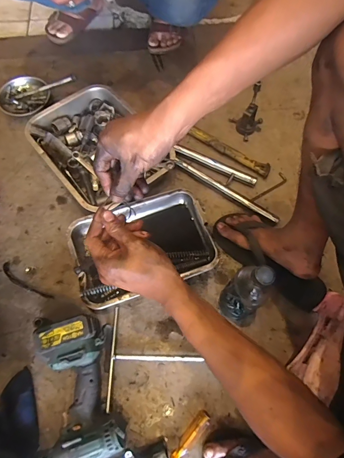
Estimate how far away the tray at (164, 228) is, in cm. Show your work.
Opposite edges: (75, 270), (206, 226)
Physical size ~ 31.2 cm
Size in pixels = sqrt((206 - 75)**2 + (270 - 226)**2) = 138 px
Focal length ~ 300 px
Depth = focal length * physical size / size in pixels = 300 * 31.2 / 138 = 67.8 cm
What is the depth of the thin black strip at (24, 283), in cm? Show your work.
Opposite edges: (3, 263), (51, 299)
Physical size ~ 13.2 cm
Size in pixels = sqrt((51 - 3)**2 + (299 - 263)**2) = 60 px
Depth = focal length * physical size / size in pixels = 300 * 13.2 / 60 = 66.0 cm
